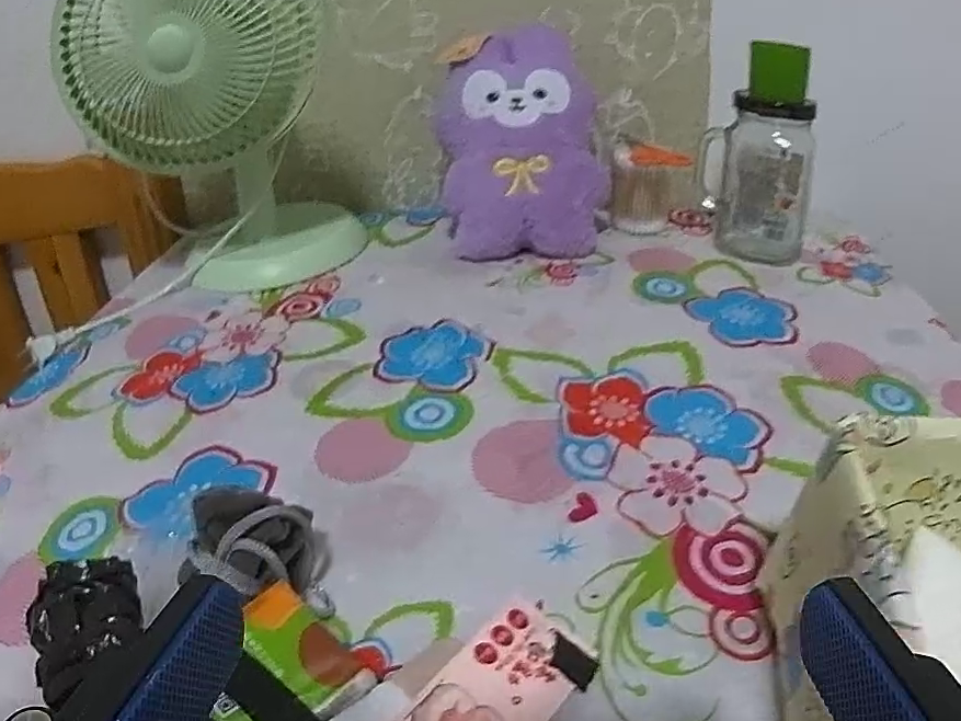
How much is the width of the purple plush toy located at (527,181)?
[a] 3 in [b] 7 in [c] 5 in [d] 11 in
-> [c]
Which is at a greater distance from the camera, the green fan located at (186,32) or the purple plush toy located at (527,181)?
[a] the green fan [b] the purple plush toy
-> [b]
The purple plush toy located at (527,181) and the green fan located at (186,32): distance?
[a] 28 in [b] 11 in [c] 18 in
-> [b]
